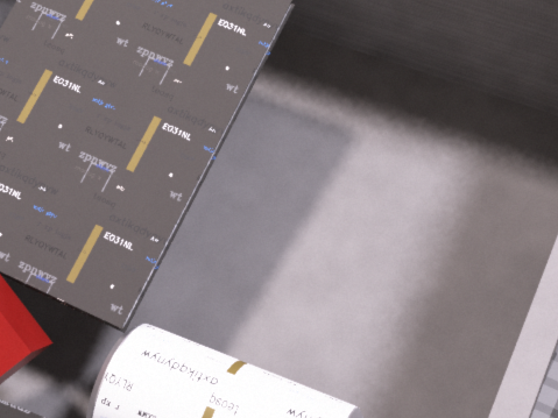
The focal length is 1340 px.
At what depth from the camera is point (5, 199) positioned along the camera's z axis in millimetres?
665

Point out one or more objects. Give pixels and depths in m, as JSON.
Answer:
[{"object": "book", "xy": [94, 117], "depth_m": 0.676}]

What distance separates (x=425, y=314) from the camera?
2.307ft

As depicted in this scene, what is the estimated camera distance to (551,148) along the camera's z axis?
742 millimetres

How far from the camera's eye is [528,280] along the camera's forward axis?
2.324 feet

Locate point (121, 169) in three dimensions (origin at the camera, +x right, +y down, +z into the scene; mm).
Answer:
(-79, -20, 667)

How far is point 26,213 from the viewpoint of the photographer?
0.66 m

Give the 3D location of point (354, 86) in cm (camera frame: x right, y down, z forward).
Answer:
(4.3, -7.0, 76.7)

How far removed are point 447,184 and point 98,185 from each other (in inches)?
7.73

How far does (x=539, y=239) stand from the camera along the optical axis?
71.8cm

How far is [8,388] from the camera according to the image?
700 millimetres

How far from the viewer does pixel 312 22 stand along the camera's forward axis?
0.77 meters

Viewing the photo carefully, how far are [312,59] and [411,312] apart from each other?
0.17 metres
